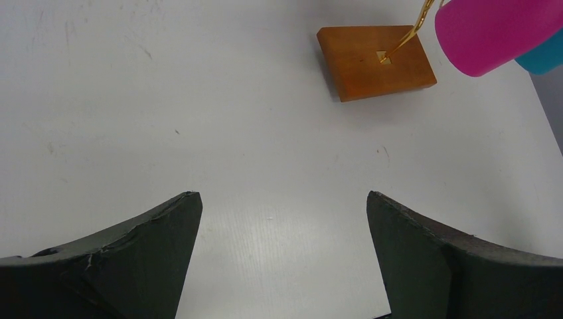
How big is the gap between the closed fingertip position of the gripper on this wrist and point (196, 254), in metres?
0.230

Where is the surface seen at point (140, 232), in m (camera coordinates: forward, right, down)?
(0.090, -0.046, 0.022)

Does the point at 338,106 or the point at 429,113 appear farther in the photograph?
the point at 429,113

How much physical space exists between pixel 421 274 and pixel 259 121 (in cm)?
34.3

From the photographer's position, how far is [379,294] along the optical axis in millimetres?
395

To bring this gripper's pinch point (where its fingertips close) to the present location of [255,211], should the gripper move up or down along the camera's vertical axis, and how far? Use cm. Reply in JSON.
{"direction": "down", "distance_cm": 4.4}

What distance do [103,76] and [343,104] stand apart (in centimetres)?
34.1

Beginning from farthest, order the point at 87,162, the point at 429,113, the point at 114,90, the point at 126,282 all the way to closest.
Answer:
1. the point at 429,113
2. the point at 114,90
3. the point at 87,162
4. the point at 126,282

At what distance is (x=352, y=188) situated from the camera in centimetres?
42.8

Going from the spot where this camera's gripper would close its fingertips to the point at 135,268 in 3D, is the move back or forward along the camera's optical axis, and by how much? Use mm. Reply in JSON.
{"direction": "back", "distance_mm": 63}

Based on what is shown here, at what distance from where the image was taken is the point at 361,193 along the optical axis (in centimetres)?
43.0

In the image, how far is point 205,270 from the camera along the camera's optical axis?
1.094 feet

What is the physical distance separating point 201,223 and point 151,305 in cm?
25.8

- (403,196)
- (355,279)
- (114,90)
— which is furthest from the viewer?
(403,196)

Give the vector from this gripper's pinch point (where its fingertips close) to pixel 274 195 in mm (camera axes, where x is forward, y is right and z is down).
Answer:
(237, -13, 24)

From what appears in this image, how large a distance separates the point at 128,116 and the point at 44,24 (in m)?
0.154

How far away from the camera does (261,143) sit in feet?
1.314

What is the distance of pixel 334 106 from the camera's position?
45.9 cm

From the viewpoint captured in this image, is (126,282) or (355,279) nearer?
(126,282)

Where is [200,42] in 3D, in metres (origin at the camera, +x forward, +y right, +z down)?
(0.413, -0.123, -0.173)

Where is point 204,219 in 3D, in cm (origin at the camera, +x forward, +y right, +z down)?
(34.9, -9.8, 6.9)

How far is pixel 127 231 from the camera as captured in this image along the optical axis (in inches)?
3.52

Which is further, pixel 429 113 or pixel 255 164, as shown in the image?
pixel 429 113

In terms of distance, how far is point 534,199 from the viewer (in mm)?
553

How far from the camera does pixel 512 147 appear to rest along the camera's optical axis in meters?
0.577

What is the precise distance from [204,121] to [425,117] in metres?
0.388

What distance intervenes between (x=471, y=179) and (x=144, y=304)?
1.868 feet
